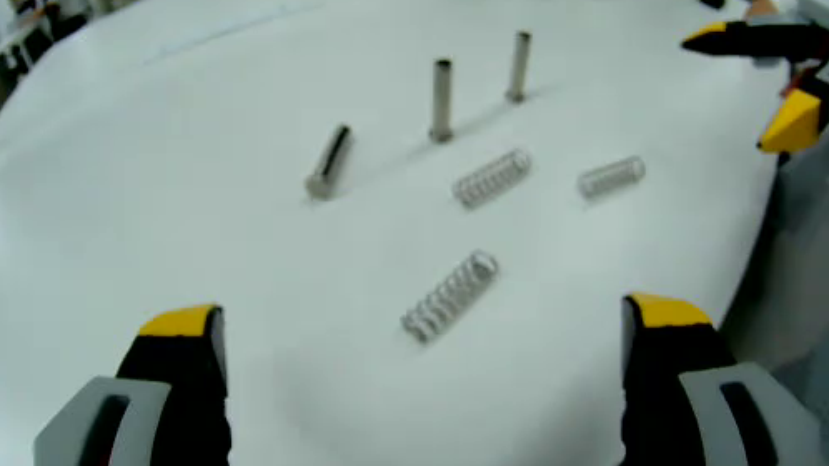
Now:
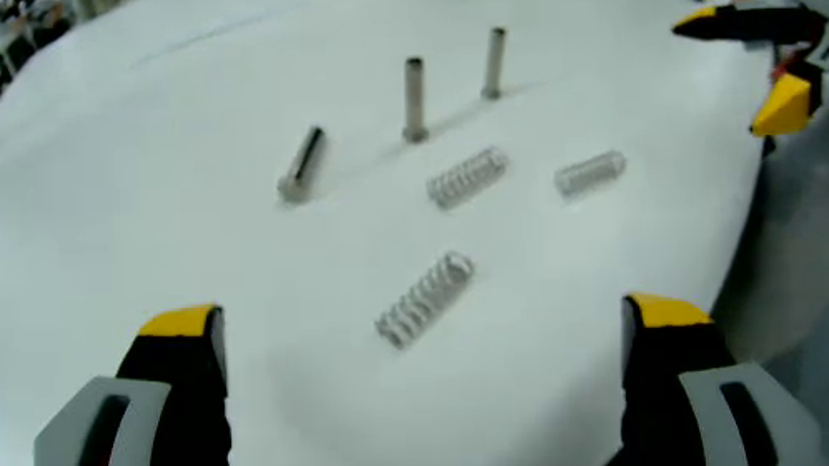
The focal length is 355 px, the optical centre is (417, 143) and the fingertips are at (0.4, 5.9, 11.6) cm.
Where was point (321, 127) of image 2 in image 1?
[348, 126]
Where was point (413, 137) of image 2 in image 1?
[439, 137]
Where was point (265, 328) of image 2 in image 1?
[280, 326]
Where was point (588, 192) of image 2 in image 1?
[609, 196]
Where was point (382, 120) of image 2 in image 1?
[407, 120]
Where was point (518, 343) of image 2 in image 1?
[538, 342]
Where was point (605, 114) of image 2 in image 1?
[624, 120]
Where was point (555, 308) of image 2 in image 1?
[574, 309]
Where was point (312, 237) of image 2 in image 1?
[336, 234]
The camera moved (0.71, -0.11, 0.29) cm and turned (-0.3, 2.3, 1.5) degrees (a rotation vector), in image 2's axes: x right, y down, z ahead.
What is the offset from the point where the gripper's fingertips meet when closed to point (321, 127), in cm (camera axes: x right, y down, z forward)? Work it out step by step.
In image 1: (348, 126)
Lens distortion: small
Without the rotation = (348, 126) rotated by (0.3, -2.3, -1.5) degrees = (333, 126)
Disparity in x = 333 - 321 = 12 px
Pixels from centre = 333 - 417 = -84 px
Depth = (focal length * move right - pixels from centre * move ahead) / disparity = (355 * 0.71 - (-84) * 0.29) / 12 = (252.05 - (-24.36)) / 12 = 276.41 / 12 = 23.0 cm
Right of the camera ≈ -6.4 cm
Down from the camera ≈ -1.1 cm
Offset = (right, down, depth) - fingertips = (-6.4, -1.1, 23.0) - (0.4, 5.9, 11.6) = (-6.8, -7.0, 11.4) cm
Is that point where the fingertips would close? no
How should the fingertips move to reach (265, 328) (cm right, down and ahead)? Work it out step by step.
In image 1: (280, 326)
Lens distortion: too large to triangulate
Depth ≈ 13.8 cm
Right of the camera ≈ -7.1 cm
Down from the camera ≈ 8.6 cm
Offset = (right, down, depth) - fingertips = (-7.1, 8.6, 13.8) - (0.4, 5.9, 11.6) = (-7.5, 2.7, 2.2) cm
Is that point where the fingertips would close? no
